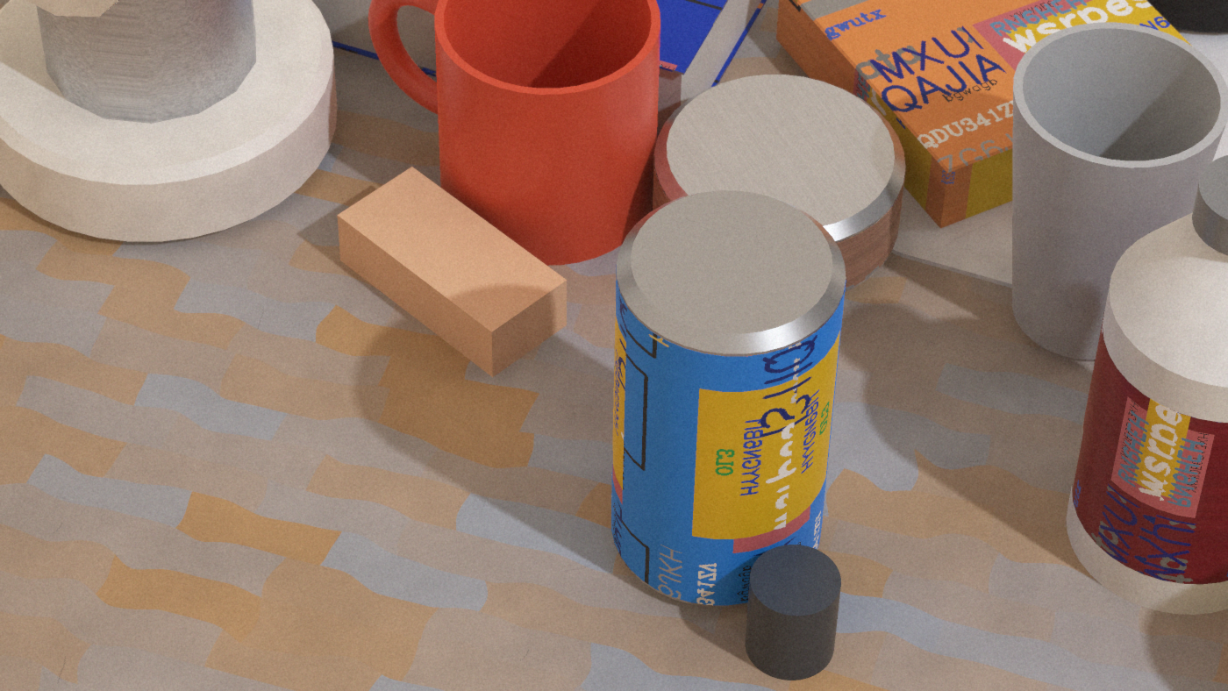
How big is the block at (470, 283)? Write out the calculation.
True size ≈ 8.0 cm
Opposite edges: (362, 200), (544, 339)
Size in pixels = √((544 − 362)² + (339 − 200)²) = 229 px
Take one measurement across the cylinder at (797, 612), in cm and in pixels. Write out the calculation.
True size ≈ 2.7 cm
Opposite edges: (747, 609), (837, 615)
Size in pixels = √((837 − 747)² + (615 − 609)²) = 90 px
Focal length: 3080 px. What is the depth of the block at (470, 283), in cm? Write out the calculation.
Depth = focal length × true size / size in pixels = 3080 × 8.0 / 229 = 107.6 cm
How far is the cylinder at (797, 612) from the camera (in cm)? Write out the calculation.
Depth = focal length × true size / size in pixels = 3080 × 2.7 / 90 = 92.4 cm
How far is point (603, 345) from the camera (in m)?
1.026
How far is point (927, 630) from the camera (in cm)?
94.5
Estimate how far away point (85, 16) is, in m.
0.986
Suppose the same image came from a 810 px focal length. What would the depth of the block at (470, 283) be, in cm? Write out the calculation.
Depth = focal length × true size / size in pixels = 810 × 8.0 / 229 = 28.3 cm
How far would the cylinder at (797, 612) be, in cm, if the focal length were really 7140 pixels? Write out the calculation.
Depth = focal length × true size / size in pixels = 7140 × 2.7 / 90 = 214.2 cm
